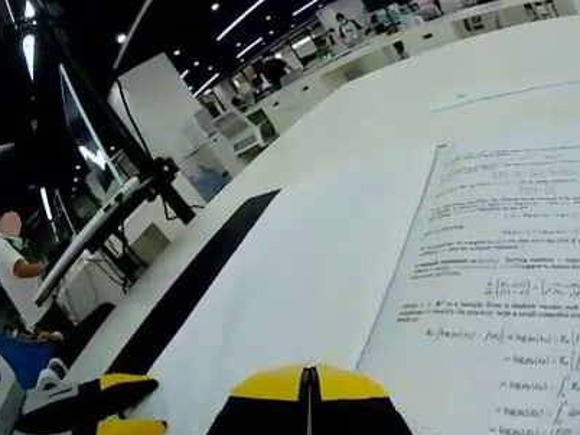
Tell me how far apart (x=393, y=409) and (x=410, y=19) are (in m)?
3.447

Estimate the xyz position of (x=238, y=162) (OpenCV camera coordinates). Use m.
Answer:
(-0.591, -0.635, 3.450)

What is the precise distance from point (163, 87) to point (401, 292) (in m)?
5.083

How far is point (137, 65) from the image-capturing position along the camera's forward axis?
4.025 meters

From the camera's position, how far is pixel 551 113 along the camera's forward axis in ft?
0.605

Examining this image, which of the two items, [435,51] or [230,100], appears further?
[230,100]

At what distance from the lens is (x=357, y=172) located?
0.297 metres

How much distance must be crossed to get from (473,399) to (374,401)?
0.037 meters

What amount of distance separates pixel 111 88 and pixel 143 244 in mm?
3629

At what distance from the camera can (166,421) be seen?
156 millimetres

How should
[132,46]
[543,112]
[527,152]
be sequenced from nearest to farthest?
[527,152], [543,112], [132,46]

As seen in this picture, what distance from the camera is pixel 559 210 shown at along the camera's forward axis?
0.354ft

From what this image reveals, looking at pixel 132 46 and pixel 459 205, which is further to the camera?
pixel 132 46

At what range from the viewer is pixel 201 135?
14.233 ft

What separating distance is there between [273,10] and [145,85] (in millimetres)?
2924

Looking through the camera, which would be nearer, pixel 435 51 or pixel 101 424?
pixel 101 424

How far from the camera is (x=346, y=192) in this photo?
272 millimetres

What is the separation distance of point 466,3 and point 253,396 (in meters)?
4.645

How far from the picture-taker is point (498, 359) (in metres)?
0.081

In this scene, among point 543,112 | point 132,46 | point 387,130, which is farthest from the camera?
point 132,46

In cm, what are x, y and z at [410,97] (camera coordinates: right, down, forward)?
(19.0, -19.5, 43.6)

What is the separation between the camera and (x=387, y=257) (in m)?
0.166

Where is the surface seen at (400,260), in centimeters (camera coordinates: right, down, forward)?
(6.0, 2.3, 15.6)
